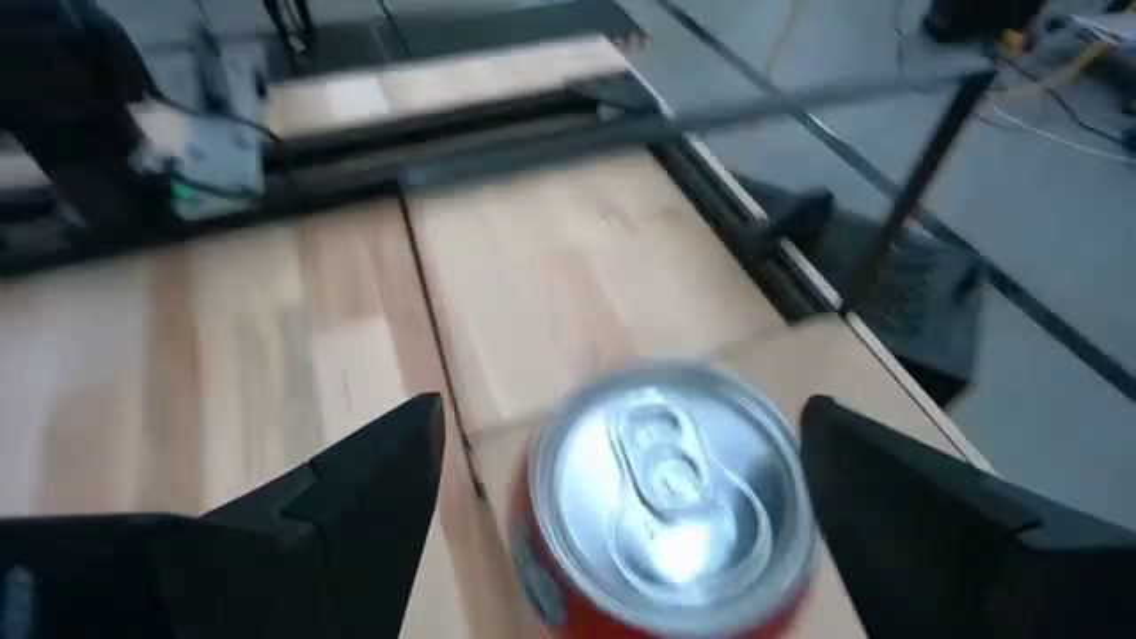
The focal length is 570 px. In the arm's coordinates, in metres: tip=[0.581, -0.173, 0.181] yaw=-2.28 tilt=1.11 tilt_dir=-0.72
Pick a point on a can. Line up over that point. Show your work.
Can: pixel (666, 480)
Spot straight below the gripper: (622, 466)
Offset right in the image ≈ 0.010 m
Offset up in the image ≈ -0.004 m
Image right, in the arm's axes = (cos(yaw), sin(yaw)) = (cos(-2.28), sin(-2.28)) = (-0.651, -0.759)
Image up, in the arm's axes = (-sin(yaw), cos(yaw)) = (0.759, -0.651)
Move = offset right × image right + offset up × image up = 0.010 × (-0.651, -0.759) + (-0.004) × (0.759, -0.651) = (-0.010, -0.005) m
Goal = tip + move = (0.581, -0.173) + (-0.010, -0.005) = (0.571, -0.178) m
Distance to move = √((-0.010)² + (-0.005)²) = 0.011 m
Lined up already (within 0.02 m)? 0.011 < 0.02, so yes
